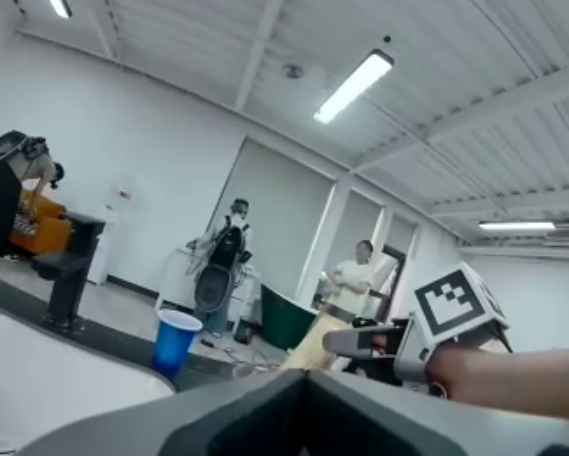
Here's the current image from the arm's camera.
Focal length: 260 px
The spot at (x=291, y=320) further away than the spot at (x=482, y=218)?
No.
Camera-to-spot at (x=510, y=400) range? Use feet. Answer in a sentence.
In this image, the depth of the spot at (x=510, y=400) is roughly 0.5 feet.
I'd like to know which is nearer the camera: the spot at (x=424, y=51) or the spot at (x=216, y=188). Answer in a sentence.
The nearer to the camera, of the spot at (x=424, y=51) and the spot at (x=216, y=188), is the spot at (x=424, y=51).
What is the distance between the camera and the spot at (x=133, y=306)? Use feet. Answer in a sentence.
The camera is separated from the spot at (x=133, y=306) by 8.5 feet.
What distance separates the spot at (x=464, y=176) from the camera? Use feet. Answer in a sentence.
The image puts the spot at (x=464, y=176) at a depth of 9.5 feet.
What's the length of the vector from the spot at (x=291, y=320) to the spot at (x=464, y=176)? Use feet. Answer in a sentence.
In the real scene, the spot at (x=291, y=320) and the spot at (x=464, y=176) are separated by 9.1 feet, point to point.
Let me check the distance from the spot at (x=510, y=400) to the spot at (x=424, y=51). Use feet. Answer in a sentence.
In the real scene, the spot at (x=510, y=400) and the spot at (x=424, y=51) are separated by 8.0 feet, point to point.
